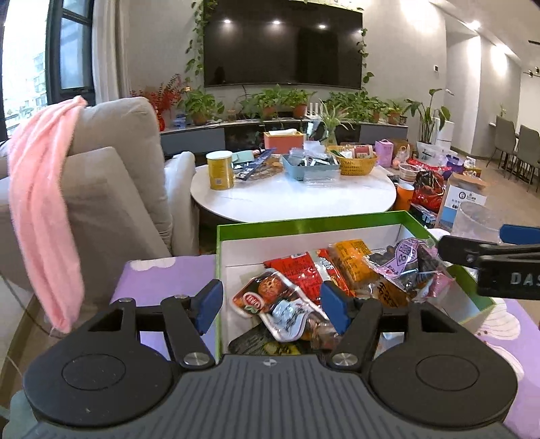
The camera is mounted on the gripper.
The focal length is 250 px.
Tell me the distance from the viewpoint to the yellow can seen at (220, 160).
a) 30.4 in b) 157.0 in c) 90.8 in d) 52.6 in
a)

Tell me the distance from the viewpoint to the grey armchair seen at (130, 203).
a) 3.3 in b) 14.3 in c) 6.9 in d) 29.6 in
b)

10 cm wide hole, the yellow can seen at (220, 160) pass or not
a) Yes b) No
a)

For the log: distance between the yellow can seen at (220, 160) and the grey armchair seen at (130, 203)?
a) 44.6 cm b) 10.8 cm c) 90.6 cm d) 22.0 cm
a)

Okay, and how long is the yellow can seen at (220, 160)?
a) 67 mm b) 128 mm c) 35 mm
b)

